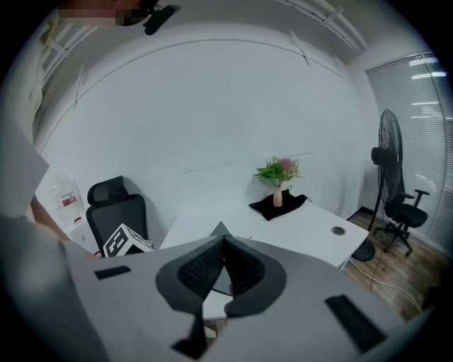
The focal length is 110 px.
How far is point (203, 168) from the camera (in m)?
0.654
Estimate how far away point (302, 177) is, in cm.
75.9
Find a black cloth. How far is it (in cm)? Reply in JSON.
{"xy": [291, 203], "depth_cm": 62.1}
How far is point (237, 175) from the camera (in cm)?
68.9
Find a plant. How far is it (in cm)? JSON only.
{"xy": [280, 170], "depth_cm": 57.5}
